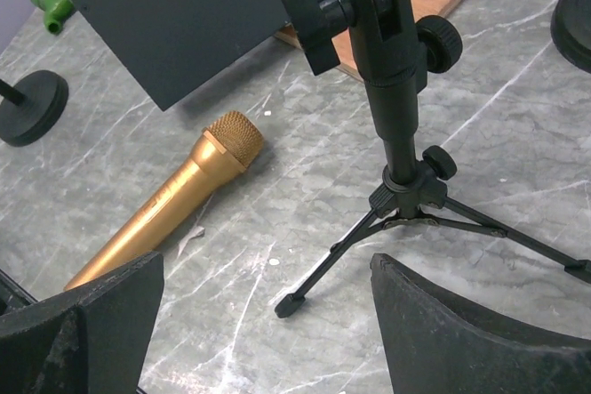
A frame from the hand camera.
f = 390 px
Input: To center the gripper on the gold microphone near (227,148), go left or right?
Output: left
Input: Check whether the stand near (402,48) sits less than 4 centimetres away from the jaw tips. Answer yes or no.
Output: no
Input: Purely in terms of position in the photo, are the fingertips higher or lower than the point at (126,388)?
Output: higher
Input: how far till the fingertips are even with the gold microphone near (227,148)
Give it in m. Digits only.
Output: 0.151
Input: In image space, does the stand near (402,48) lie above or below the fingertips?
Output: above
